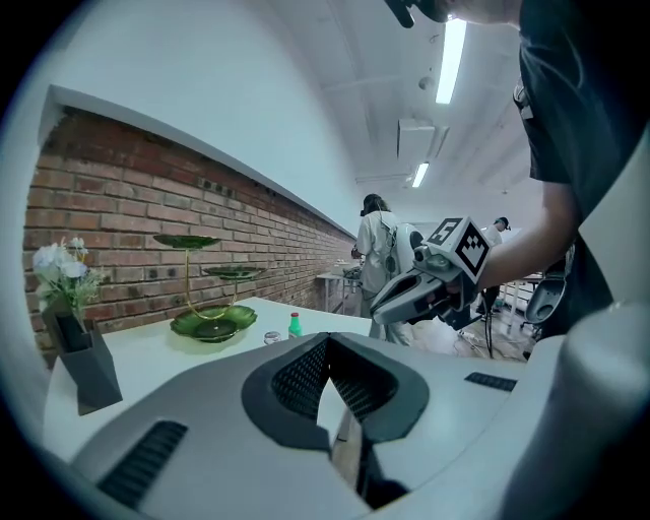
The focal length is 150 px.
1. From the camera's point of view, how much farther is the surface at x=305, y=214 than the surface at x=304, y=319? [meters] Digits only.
0.99
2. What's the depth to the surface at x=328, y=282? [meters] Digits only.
1.71
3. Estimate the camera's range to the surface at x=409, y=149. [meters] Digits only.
2.16
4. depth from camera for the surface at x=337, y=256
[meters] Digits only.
2.64
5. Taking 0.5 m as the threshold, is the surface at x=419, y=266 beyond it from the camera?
no
